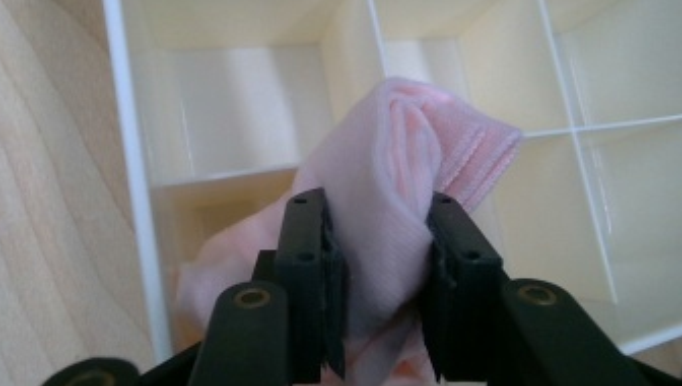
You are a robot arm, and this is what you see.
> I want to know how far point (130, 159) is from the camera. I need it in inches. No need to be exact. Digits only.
3
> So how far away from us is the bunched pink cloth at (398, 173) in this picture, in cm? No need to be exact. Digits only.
9
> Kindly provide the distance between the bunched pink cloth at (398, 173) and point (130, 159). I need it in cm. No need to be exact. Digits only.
5
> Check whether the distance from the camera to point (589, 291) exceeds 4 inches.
Yes.
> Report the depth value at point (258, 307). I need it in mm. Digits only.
64
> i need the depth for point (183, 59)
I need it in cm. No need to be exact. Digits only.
16
